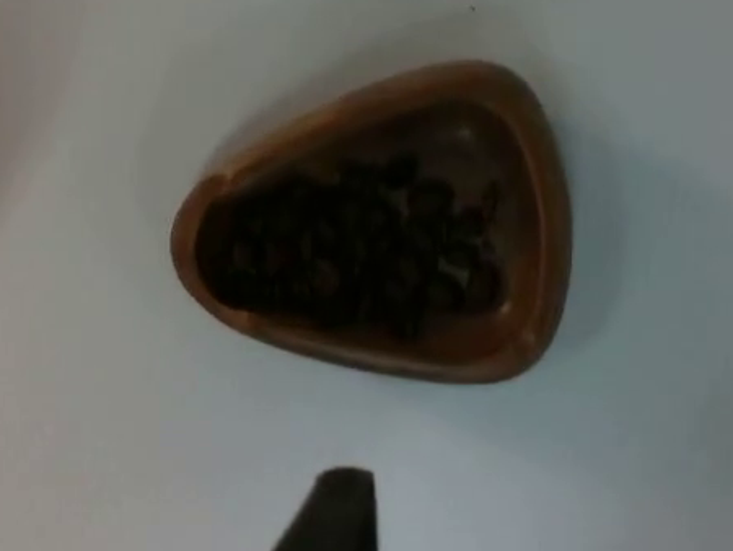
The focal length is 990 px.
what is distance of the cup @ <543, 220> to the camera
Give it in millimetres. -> About 228 millimetres from the camera.
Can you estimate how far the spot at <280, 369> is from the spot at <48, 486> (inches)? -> Around 3 inches, point to point.
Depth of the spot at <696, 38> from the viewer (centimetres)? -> The depth is 24 centimetres.
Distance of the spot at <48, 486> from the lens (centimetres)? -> Depth: 27 centimetres.
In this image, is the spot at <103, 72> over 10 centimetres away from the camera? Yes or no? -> Yes.
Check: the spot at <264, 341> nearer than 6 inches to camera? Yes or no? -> No.
